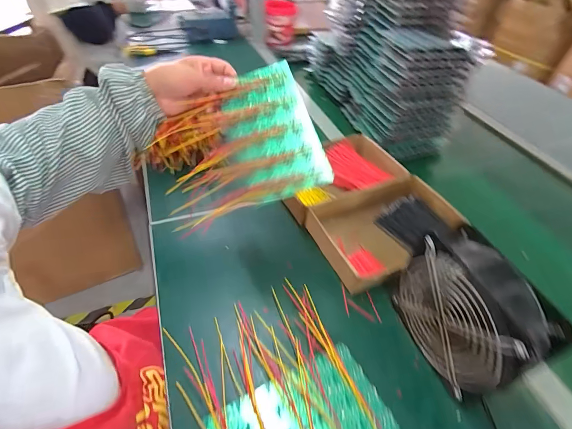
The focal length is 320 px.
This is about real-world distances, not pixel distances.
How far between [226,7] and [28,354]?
1.235m

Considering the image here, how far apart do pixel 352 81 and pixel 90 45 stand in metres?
1.149

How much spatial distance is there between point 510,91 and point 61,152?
1.341 meters

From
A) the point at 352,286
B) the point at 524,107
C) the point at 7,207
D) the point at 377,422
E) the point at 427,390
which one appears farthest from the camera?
the point at 524,107

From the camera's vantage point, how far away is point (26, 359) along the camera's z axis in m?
0.222

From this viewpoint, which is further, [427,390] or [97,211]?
[97,211]

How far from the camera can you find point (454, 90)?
62.1 cm

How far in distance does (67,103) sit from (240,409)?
15.64 inches

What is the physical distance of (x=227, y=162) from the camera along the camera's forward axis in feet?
1.339

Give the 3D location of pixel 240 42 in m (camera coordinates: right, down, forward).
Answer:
(-0.161, -0.614, 1.150)

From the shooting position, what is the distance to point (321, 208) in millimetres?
540

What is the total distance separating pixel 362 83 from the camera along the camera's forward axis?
0.736 m

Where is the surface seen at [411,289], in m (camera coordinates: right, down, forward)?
(0.154, 0.092, 0.396)

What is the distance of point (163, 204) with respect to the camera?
0.548m

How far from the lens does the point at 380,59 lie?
63.4 cm

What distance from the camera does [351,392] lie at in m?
0.358

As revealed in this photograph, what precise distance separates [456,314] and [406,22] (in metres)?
0.566

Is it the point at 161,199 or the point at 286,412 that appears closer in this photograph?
the point at 286,412

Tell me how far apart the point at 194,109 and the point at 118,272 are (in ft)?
3.387

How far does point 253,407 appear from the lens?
345 mm

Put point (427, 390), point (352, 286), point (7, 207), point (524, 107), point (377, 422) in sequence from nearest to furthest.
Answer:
1. point (7, 207)
2. point (377, 422)
3. point (427, 390)
4. point (352, 286)
5. point (524, 107)

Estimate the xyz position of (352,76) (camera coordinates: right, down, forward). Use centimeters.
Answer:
(16.2, -33.4, 78.4)

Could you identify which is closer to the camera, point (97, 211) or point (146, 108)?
point (146, 108)
